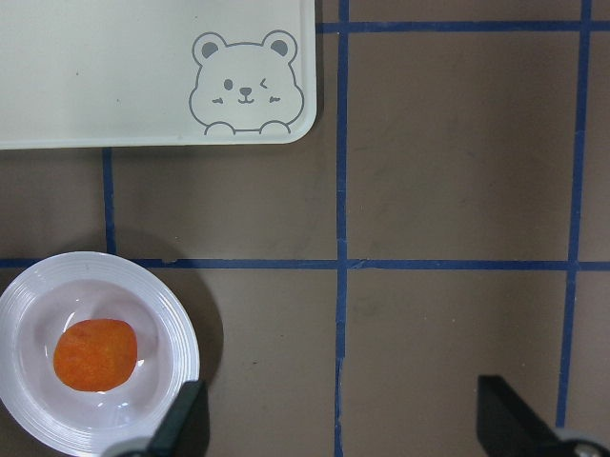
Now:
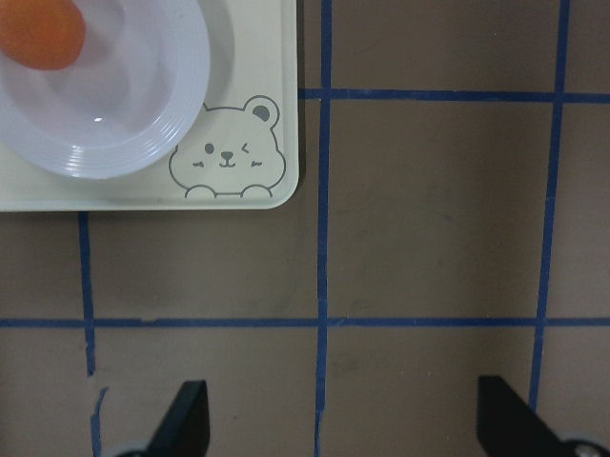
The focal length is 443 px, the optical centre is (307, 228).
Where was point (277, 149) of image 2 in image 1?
[295, 85]
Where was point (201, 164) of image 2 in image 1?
[220, 100]
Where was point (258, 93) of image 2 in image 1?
[276, 28]
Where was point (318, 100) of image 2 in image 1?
[336, 34]
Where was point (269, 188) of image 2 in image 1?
[287, 125]
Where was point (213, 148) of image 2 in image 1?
[232, 83]
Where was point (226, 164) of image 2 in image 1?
[245, 100]
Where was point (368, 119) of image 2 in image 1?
[387, 52]
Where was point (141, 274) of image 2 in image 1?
[161, 213]
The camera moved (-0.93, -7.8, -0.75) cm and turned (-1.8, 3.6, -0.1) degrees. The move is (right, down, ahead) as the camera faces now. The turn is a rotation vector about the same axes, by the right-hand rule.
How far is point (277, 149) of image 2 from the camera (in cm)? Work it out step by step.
In image 1: (295, 85)
Lens distortion: small
Without the rotation = (295, 85) rotated by (1.8, -3.6, 0.1) degrees = (267, 69)
Parallax in y = 69 - 149 = -80 px
Pixels from centre = 69 - 228 = -159 px
Depth = (focal length · move down - pixels from centre · move ahead) / parallax = (443 · (-7.8) - (-159) · (-0.75)) / (-80) = (-3455.4 - 119.25) / (-80) = -3574.65 / (-80) = 44.7 cm
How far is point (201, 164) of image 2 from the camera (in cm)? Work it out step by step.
In image 1: (220, 100)
Lens distortion: small
Without the rotation = (220, 100) rotated by (1.8, -3.6, 0.1) degrees = (190, 83)
Parallax in y = 83 - 164 = -81 px
Pixels from centre = 83 - 228 = -145 px
Depth = (focal length · move down - pixels from centre · move ahead) / parallax = (443 · (-7.8) - (-145) · (-0.75)) / (-81) = (-3455.4 - 108.75) / (-81) = -3564.15 / (-81) = 44.0 cm
